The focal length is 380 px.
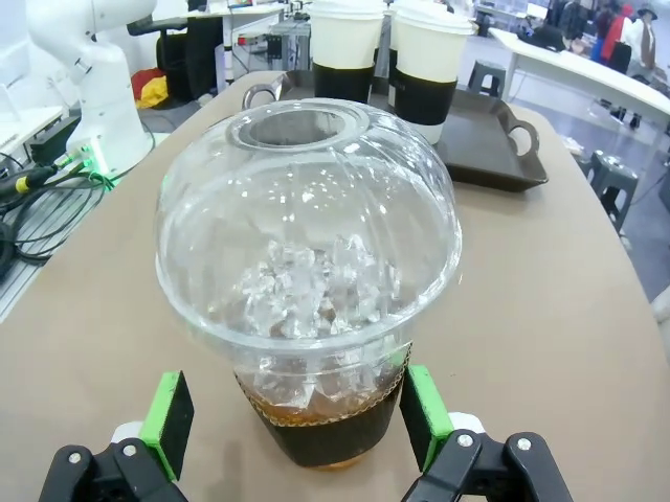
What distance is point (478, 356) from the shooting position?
226 millimetres

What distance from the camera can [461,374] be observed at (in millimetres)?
219

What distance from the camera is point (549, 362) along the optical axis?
21.0 centimetres

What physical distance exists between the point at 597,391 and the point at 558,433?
0.134 ft

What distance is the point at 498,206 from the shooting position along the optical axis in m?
0.334

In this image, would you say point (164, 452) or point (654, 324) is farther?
point (654, 324)

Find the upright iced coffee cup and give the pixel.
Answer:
(310, 283)

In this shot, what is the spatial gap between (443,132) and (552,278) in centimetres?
27.3

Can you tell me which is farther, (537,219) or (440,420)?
(537,219)

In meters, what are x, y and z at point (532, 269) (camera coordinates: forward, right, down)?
(0.271, 0.160, 0.006)

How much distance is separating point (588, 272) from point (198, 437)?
1.002 feet

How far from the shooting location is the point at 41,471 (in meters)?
0.152

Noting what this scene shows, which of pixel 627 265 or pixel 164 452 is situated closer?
pixel 164 452

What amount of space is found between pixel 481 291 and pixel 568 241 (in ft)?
0.346

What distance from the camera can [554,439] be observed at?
0.568ft

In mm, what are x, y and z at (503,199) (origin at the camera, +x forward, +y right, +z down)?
(343, 171, -61)

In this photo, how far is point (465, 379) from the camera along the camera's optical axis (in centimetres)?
21.6

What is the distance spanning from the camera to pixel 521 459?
71mm
